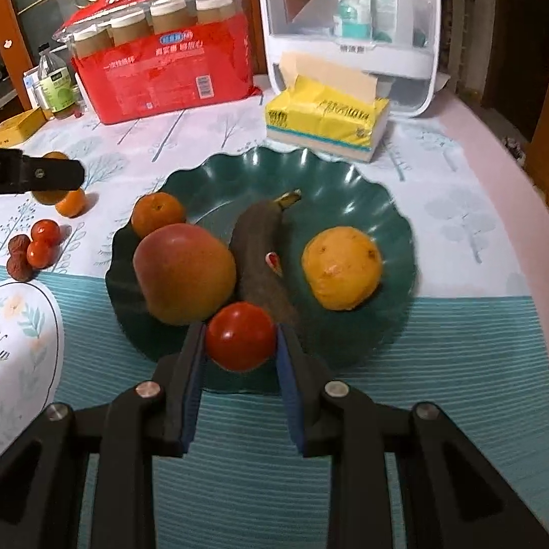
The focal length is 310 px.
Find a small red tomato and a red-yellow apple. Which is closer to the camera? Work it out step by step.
Small red tomato: pixel (241, 336), depth ≈ 10.7 cm
Red-yellow apple: pixel (184, 274), depth ≈ 17.3 cm
Comparison: 10.7 < 17.3
Closer to the camera: small red tomato
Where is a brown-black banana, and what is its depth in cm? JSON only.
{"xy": [260, 252], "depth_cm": 20.3}
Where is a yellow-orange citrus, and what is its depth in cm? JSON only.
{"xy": [341, 268], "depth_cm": 17.4}
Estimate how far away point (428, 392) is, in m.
0.157
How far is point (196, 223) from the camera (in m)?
0.279
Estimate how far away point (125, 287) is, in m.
0.218
